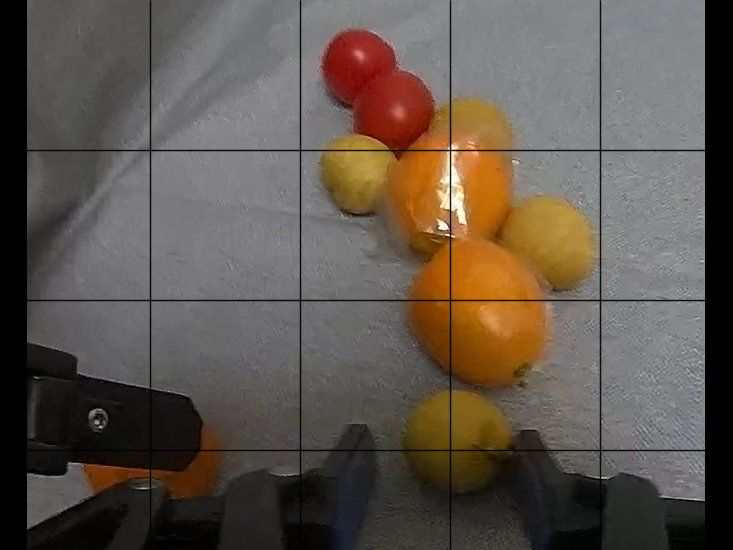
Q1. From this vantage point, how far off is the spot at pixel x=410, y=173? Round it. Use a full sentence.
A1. Seen from the camera, the spot at pixel x=410, y=173 lies at a depth of 8 inches.

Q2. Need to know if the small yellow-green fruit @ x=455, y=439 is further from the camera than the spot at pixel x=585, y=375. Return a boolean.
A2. false

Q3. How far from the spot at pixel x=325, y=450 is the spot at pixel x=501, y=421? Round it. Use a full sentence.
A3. The spot at pixel x=501, y=421 and the spot at pixel x=325, y=450 sit about 2 inches from each other.

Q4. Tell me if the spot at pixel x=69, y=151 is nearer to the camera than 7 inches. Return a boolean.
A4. false

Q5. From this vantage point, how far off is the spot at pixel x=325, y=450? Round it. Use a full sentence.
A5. The distance between the lens and the spot at pixel x=325, y=450 is 7 inches.

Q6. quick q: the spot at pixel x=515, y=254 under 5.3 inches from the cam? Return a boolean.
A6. false

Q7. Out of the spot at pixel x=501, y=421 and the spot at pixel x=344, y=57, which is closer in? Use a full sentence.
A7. Of the spot at pixel x=501, y=421 and the spot at pixel x=344, y=57, the shallower in depth is the spot at pixel x=501, y=421.

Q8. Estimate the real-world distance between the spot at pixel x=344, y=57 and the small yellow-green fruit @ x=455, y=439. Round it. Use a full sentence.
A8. Going straight from the spot at pixel x=344, y=57 to the small yellow-green fruit @ x=455, y=439 covers 6 inches.

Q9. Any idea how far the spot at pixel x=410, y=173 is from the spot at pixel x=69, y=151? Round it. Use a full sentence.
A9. Measured in 3D, the distance from the spot at pixel x=410, y=173 to the spot at pixel x=69, y=151 is 7 inches.

